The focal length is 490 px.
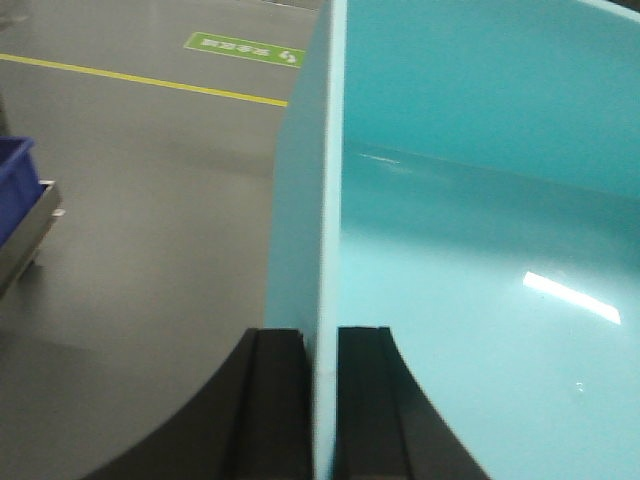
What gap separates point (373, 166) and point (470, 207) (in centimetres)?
5.5

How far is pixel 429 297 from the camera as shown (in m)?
0.227

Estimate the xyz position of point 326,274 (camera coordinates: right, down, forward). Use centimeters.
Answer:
(0.4, 1.3, 11.4)

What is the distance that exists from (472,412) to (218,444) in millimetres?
171

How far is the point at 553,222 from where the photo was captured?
282mm

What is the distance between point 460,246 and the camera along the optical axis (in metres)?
0.239

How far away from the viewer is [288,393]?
91 mm

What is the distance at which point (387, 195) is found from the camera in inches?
9.61

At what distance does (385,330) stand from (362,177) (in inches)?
5.75

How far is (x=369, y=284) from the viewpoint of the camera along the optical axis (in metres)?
0.224

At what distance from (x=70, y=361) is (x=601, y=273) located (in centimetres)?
128.7

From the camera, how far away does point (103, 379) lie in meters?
1.225

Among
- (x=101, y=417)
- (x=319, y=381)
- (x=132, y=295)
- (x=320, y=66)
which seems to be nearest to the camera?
(x=319, y=381)

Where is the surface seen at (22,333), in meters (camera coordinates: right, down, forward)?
(-0.738, 0.298, 1.294)

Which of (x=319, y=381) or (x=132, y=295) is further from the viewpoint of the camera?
(x=132, y=295)

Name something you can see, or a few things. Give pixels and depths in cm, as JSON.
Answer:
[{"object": "pale turquoise blue bin", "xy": [470, 260], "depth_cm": 23.7}]

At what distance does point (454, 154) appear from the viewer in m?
0.275

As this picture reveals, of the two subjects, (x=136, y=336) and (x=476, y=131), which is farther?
(x=136, y=336)
